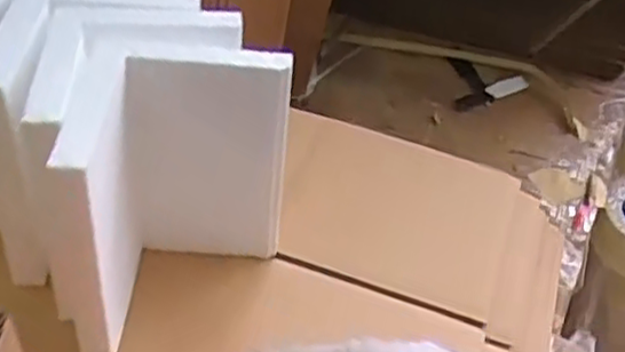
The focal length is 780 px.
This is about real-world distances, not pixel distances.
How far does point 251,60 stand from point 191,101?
0.043 metres

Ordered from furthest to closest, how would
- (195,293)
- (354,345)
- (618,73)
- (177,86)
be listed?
(618,73) > (195,293) > (177,86) > (354,345)

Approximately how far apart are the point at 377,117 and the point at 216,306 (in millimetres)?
368

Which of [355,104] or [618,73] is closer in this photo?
[355,104]

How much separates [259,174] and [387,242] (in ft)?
0.915

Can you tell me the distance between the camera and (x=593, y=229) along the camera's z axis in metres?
0.835

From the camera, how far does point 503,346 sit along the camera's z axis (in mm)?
549

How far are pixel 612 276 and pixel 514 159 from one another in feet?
0.531

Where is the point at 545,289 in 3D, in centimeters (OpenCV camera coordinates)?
(21.4, 10.5, 72.3)

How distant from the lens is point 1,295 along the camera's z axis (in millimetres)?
561

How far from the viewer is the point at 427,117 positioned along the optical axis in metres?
0.866

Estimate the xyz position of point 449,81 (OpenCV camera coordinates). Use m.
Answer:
(0.161, -0.111, 0.926)

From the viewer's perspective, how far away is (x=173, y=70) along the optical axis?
44.9 centimetres

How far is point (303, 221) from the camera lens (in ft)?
2.518

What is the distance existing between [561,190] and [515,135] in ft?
0.254

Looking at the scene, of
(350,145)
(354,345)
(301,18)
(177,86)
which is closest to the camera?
(354,345)

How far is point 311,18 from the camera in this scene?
799 millimetres

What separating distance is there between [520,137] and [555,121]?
0.070 metres

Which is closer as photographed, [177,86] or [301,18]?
[177,86]

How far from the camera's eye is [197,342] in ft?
1.834

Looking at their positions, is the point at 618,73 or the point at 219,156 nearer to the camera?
the point at 219,156

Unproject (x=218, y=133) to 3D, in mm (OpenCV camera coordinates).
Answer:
(-58, -26, 477)

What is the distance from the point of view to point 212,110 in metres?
0.465
